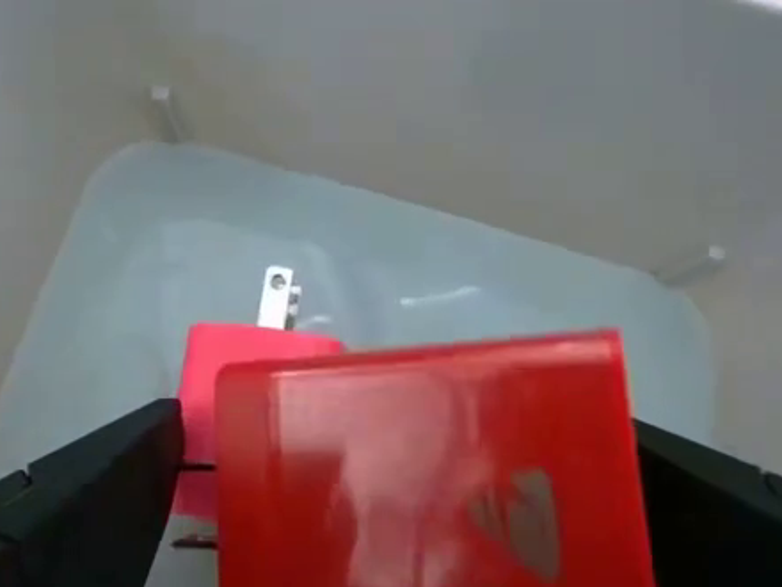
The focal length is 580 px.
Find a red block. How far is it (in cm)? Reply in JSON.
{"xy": [430, 491], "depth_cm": 6.9}
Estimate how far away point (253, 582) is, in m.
0.071
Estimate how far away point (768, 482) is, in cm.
6.9
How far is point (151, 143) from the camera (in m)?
0.159
